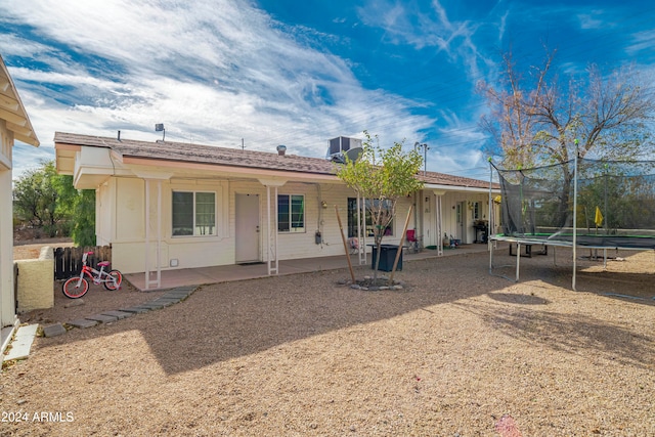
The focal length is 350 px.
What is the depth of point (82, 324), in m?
4.689
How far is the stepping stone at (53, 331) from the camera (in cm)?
435.5
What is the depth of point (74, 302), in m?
5.781
